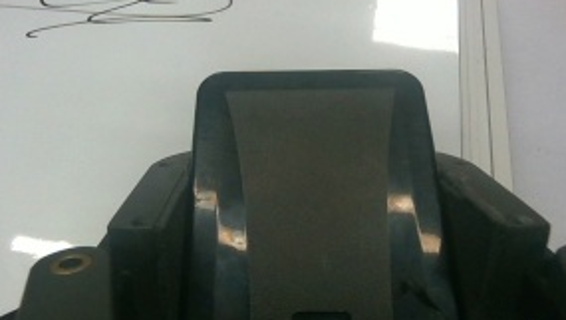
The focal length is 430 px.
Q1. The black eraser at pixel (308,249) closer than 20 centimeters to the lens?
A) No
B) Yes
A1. B)

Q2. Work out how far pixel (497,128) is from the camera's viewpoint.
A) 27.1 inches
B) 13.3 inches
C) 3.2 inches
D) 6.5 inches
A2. D)

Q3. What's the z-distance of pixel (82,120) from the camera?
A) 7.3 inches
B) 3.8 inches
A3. A)

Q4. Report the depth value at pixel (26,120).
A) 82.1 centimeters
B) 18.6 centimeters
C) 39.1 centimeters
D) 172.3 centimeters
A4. B)

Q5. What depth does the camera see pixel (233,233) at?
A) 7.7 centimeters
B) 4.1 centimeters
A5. A)

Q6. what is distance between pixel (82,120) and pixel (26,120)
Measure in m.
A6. 0.025 meters

